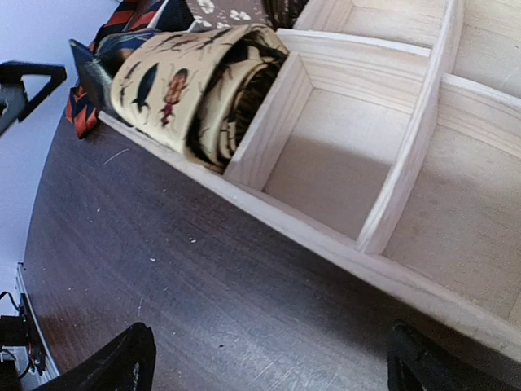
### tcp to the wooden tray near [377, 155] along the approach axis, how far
2.6 in

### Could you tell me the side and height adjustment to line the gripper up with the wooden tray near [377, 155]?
right: 2.2 in; up: 2.0 in

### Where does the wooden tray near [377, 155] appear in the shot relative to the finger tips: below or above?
above

